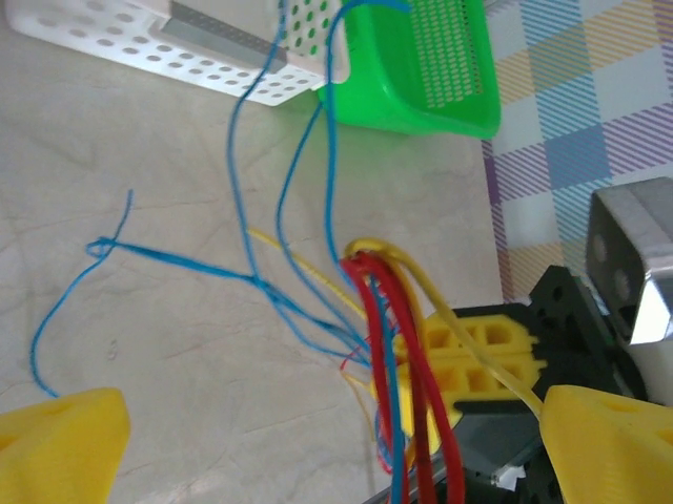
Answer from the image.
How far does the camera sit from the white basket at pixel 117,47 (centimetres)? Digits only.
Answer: 25.1
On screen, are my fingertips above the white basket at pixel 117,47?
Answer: no
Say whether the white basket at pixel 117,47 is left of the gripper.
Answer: yes
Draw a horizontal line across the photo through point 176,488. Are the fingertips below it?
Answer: no
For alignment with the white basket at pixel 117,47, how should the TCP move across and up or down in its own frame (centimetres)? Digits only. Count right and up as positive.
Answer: (-13.1, 7.6)
